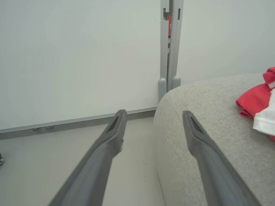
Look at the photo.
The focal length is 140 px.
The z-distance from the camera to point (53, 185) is 520mm.
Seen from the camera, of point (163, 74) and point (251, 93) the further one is point (163, 74).
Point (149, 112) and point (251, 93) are 631mm apart.
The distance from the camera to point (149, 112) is 831mm.
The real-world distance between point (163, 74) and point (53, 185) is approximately 625mm.
